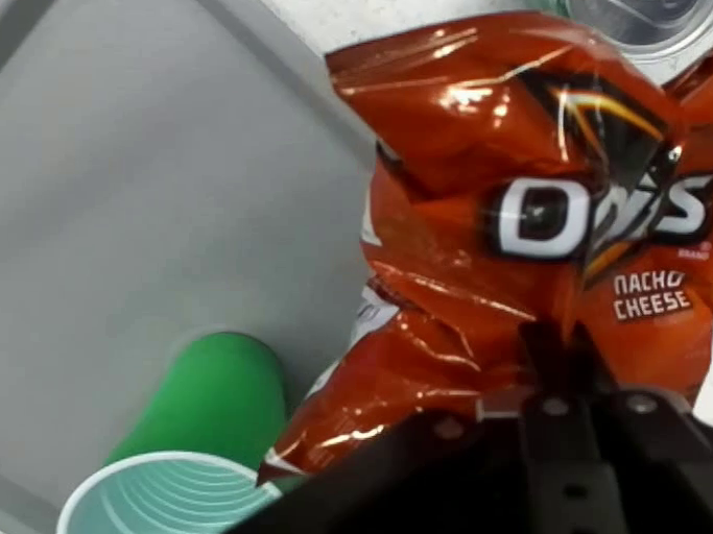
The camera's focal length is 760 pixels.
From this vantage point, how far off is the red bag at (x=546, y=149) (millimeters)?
145

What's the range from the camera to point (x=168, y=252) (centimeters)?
37.5

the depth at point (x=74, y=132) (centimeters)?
35.0

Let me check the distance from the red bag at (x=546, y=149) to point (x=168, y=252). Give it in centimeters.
26.2

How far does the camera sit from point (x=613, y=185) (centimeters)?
15.0

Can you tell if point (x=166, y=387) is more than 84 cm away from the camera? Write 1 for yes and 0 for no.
0

